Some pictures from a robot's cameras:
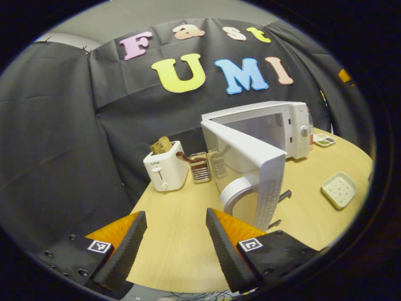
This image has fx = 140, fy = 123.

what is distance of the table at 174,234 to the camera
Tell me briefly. Close to 29.9 cm.
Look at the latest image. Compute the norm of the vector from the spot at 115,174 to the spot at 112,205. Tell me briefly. Around 24.3 cm, point to point.
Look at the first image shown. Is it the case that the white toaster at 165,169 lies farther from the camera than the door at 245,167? Yes
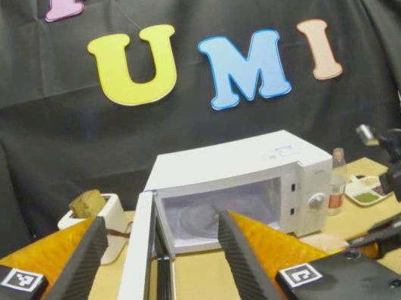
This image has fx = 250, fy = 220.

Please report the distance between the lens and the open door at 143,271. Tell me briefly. It's roughly 28.5 cm from the lens.
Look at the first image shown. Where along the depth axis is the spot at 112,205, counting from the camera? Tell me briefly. The camera is 64.5 cm from the spot at 112,205.
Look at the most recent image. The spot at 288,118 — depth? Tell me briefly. Its depth is about 103.0 cm.
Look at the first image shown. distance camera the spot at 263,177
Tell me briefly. It's roughly 12.0 cm from the lens.
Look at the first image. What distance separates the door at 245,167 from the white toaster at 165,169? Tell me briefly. Roughly 39.6 cm in a straight line.
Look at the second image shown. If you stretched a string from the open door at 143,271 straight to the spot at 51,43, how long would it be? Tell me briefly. 99.4 cm
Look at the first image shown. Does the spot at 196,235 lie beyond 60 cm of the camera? No
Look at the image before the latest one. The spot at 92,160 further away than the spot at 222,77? No
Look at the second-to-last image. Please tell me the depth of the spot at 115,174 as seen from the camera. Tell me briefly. Close to 74.5 cm.
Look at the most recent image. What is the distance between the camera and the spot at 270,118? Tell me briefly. I'd say 101.3 cm.
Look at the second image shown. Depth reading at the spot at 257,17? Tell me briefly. Maybe 90.6 cm.
